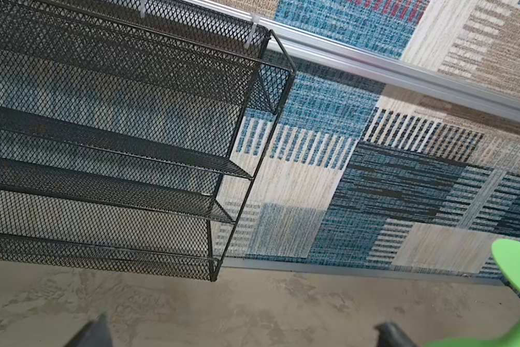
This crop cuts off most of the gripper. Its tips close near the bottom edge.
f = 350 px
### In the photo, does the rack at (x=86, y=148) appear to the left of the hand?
yes

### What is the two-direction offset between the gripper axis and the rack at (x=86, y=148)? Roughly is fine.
0.21 m left, then 0.13 m down

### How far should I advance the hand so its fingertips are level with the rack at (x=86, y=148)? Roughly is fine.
0.35 m

